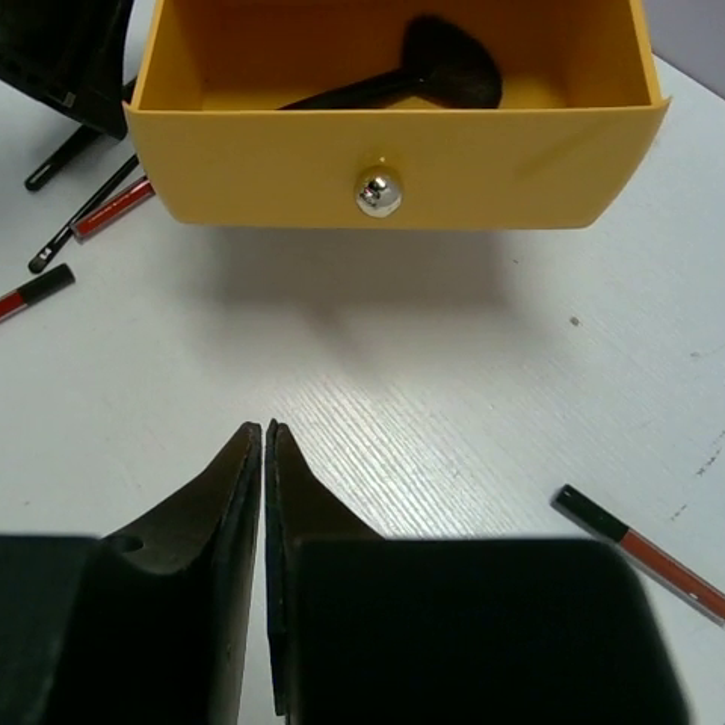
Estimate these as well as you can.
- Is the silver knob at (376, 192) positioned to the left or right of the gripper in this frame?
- Looks like right.
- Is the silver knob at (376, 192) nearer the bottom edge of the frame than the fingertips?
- No.
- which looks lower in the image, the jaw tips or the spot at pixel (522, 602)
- The spot at pixel (522, 602) is lower in the image.
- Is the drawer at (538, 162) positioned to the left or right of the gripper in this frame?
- Looks like right.
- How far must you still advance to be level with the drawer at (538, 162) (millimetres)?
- Around 151 millimetres forward.
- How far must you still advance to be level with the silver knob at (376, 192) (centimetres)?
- That'd be 14.8 centimetres.
